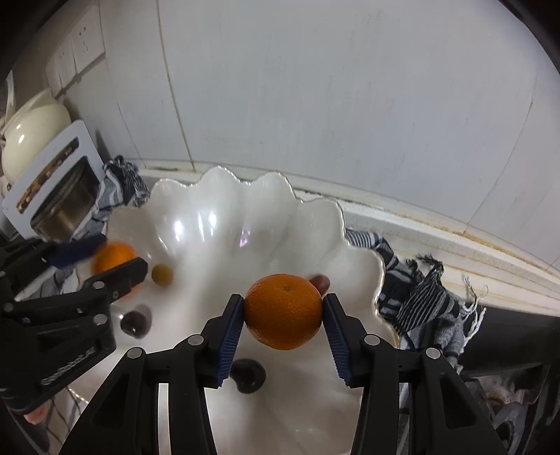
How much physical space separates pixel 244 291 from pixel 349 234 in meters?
0.121

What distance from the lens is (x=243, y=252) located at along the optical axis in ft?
0.715

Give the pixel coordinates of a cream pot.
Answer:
(31, 132)

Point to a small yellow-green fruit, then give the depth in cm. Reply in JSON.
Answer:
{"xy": [161, 274], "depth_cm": 19.1}

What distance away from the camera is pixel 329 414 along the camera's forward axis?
108mm

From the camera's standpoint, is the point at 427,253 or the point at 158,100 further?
the point at 427,253

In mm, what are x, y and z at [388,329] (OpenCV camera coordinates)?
(67, 57, 119)

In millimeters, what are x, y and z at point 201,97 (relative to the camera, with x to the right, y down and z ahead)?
(-80, -140, 165)

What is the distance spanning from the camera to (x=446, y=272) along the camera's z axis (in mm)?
212

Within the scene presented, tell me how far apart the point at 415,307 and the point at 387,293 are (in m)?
0.032

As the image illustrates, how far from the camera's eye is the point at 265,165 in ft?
0.714

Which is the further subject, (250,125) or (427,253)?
(427,253)

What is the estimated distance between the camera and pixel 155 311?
181mm

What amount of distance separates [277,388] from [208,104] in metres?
0.262

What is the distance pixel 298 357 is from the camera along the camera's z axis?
0.159 metres

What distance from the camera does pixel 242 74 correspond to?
0.140m

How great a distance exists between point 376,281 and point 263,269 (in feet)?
0.359

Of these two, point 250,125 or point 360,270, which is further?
point 250,125

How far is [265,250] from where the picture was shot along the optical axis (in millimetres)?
215

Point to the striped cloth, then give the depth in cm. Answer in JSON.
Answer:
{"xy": [419, 297], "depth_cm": 16.5}
